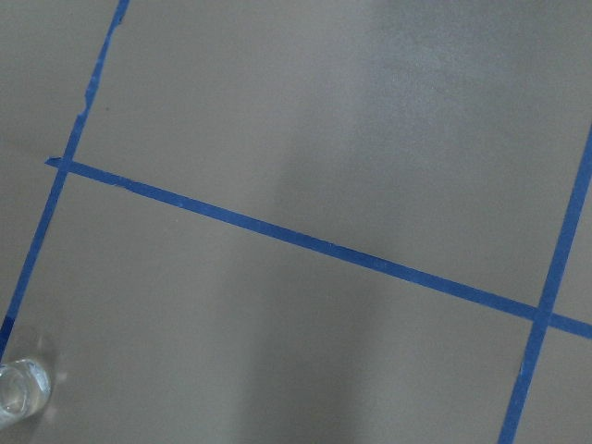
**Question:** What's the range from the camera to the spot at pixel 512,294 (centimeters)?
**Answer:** That's 31.4 centimeters.

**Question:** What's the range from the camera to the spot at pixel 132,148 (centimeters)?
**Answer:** That's 36.4 centimeters.

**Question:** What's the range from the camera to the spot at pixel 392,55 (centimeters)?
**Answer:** That's 34.1 centimeters.

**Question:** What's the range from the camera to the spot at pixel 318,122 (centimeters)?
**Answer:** That's 34.5 centimeters.

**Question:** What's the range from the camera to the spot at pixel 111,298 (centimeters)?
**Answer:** That's 35.4 centimeters.

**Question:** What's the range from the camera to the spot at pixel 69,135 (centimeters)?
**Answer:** That's 37.3 centimeters.

